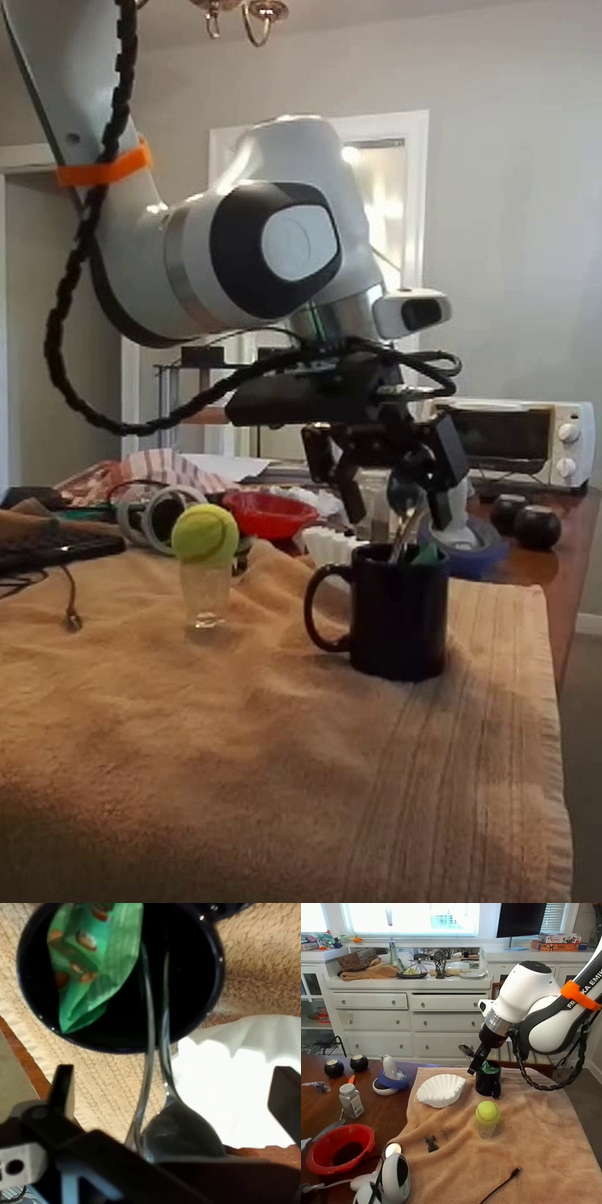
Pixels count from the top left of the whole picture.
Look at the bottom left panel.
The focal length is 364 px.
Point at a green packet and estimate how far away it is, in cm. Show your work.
Position in the image: (100, 953)
Opposite edges: (52, 968), (138, 955)
Span in pixels = sqrt((138 - 52)**2 + (968 - 955)**2) = 87 px
True span ~ 3.9 cm
Distance = focal length * true span / span in pixels = 364 * 3.9 / 87 = 16.3 cm
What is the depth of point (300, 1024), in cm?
22.5
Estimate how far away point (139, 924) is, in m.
0.138
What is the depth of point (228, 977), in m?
0.243
